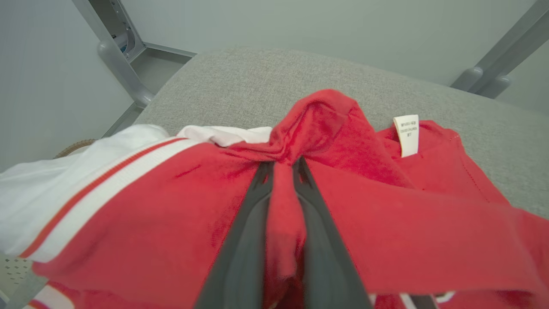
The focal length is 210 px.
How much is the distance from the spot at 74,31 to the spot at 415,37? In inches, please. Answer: 27.8 inches
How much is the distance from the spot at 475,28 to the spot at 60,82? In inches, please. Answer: 32.8 inches
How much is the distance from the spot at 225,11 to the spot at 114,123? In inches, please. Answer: 16.4 inches
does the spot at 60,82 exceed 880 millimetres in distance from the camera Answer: No
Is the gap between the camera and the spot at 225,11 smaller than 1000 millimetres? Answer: Yes
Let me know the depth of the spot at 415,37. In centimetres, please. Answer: 44.9 centimetres
